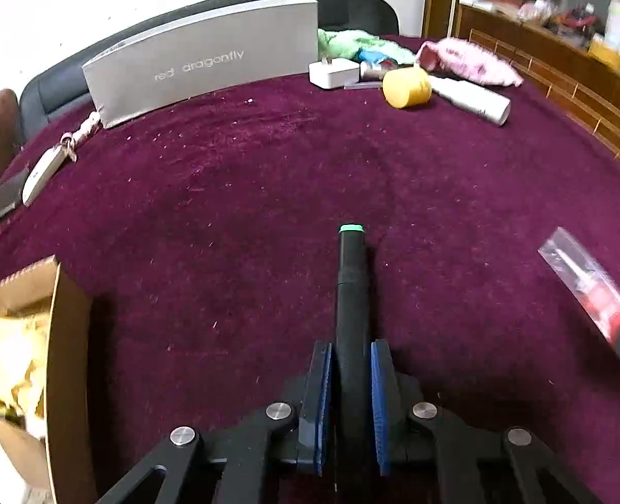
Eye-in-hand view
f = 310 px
<question>What depth would a depth sensor at the camera report for the white bottle at pixel column 473, row 101? [millimetres]</question>
<answer>259 millimeters.</answer>
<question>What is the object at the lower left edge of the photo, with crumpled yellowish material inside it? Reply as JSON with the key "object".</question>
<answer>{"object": "open cardboard box"}</answer>
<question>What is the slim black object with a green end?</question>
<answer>It is a black pen or marker.</answer>
<question>How far is the white charger at pixel column 333, row 73 from me, looking through this camera? [millimetres]</question>
<answer>295 millimeters.</answer>
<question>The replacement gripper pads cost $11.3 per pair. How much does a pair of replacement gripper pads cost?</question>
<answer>$11.3 per pair</answer>
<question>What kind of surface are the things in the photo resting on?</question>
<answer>They are resting on a dark maroon, velvety cloth.</answer>
<question>Distance from point column 363, row 243 to the black pen at pixel column 352, row 274? [millimetres]</question>
<answer>22 millimeters.</answer>
